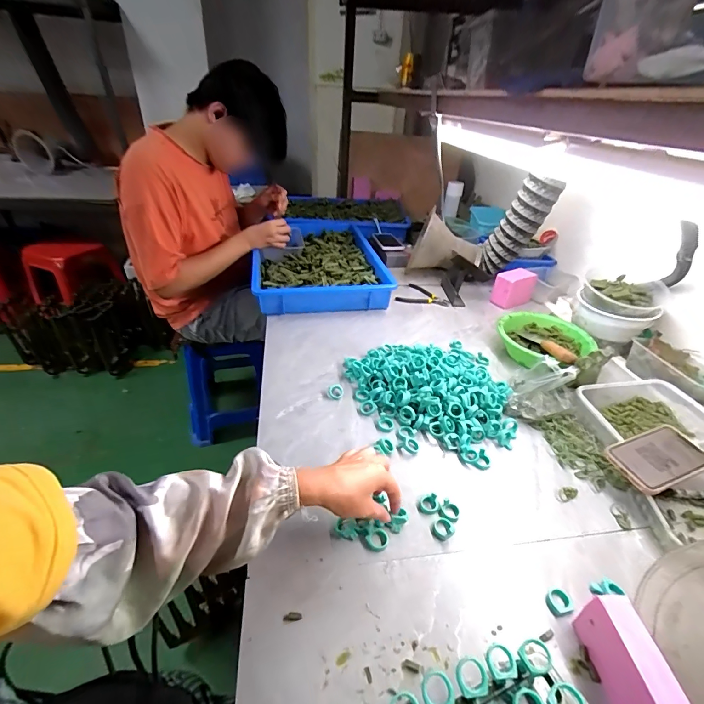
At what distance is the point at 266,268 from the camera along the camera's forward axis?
112.4cm

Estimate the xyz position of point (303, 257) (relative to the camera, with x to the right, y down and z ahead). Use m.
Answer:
(-0.156, -0.303, 1.169)

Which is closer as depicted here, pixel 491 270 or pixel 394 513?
pixel 394 513

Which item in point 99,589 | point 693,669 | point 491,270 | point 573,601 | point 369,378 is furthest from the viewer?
point 491,270

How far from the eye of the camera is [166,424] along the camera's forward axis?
1.739m

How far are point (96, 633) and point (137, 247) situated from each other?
2.967 feet

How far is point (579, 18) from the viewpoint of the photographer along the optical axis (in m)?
0.718

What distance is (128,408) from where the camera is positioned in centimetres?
175.7

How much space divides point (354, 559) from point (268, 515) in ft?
0.481

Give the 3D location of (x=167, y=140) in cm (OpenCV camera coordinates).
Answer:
(-51.2, -58.5, 101.3)

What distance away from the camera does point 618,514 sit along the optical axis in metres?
0.527

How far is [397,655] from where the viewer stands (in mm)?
379

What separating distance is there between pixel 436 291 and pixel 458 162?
2.271ft

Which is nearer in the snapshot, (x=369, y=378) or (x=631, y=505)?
(x=631, y=505)

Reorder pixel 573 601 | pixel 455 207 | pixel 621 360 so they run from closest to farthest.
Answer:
1. pixel 573 601
2. pixel 621 360
3. pixel 455 207

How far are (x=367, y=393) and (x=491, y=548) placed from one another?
1.068 feet

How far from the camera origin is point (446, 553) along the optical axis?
1.552ft

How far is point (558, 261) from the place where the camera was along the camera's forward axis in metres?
1.214

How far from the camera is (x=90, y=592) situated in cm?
29.5

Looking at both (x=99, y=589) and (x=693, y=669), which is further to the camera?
(x=693, y=669)

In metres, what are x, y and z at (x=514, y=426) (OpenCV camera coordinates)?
(0.288, 0.132, 0.650)

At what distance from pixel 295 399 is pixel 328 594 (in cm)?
34.3

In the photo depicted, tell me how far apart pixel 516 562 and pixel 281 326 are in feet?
2.216
